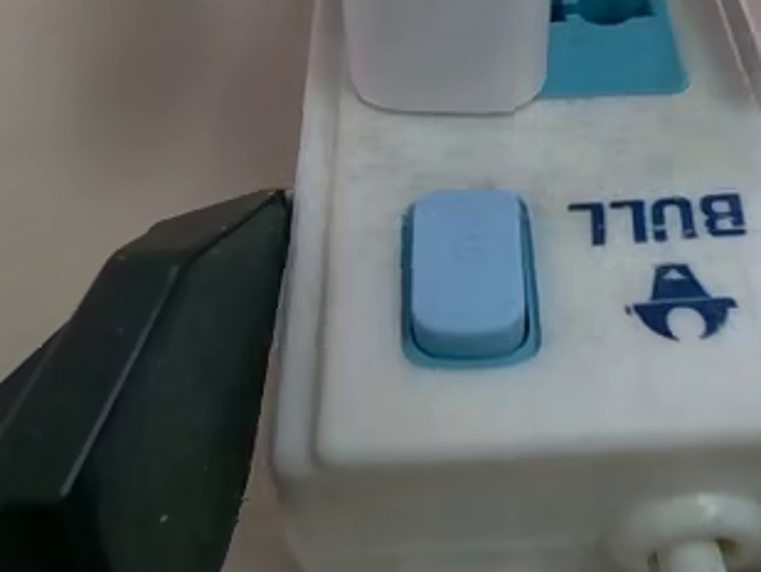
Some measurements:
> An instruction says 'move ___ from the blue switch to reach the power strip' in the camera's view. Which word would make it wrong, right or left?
left
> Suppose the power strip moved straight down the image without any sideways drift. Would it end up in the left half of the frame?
no
